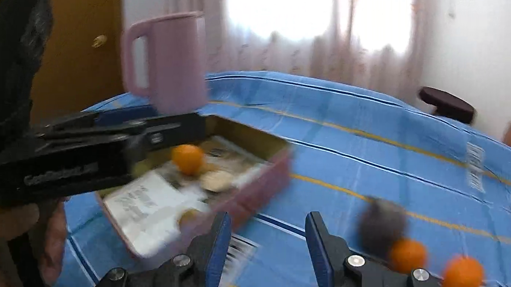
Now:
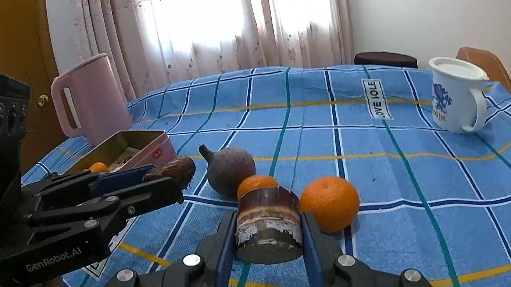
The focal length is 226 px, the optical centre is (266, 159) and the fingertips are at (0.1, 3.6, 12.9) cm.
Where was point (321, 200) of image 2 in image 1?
[462, 280]
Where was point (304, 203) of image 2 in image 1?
[448, 279]
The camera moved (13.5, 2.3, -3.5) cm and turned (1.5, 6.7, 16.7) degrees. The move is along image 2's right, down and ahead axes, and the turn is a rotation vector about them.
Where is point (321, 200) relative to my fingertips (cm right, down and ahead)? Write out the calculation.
In image 1: (462, 280)
Lens distortion: too large to triangulate
Estimated depth ≈ 15.9 cm
Right of the camera ≈ 4.0 cm
Down from the camera ≈ 3.0 cm
From the fingertips = (right, down, depth) - fingertips = (4.0, 3.0, 15.9) - (0.1, 3.6, 12.9) = (3.9, -0.6, 3.0) cm
Between the fingers? no
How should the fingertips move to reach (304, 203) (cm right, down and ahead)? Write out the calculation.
In image 1: (448, 279)
Lens distortion: too large to triangulate
Estimated depth ≈ 16.9 cm
Right of the camera = (x - centre x) · depth / focal length = (304 - 266) · 16.9 / 226 = 2.8 cm
Down from the camera = (y - centre y) · depth / focal length = (203 - 159) · 16.9 / 226 = 3.3 cm
From the fingertips = (right, down, depth) - fingertips = (2.8, 3.3, 16.9) - (0.1, 3.6, 12.9) = (2.7, -0.3, 4.0) cm
Between the fingers? no
